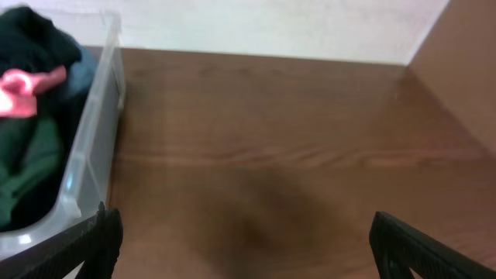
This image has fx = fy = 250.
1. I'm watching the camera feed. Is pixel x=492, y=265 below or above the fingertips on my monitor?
Pixel x=492, y=265 appears below the fingertips in the image.
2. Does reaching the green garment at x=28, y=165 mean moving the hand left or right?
Looks like left.
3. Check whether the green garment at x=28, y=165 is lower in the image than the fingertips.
No.
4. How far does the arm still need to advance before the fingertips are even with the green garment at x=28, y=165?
That'd be 5.1 inches.
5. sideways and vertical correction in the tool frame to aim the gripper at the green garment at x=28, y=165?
You'd move 8.1 inches left and 2.0 inches down.
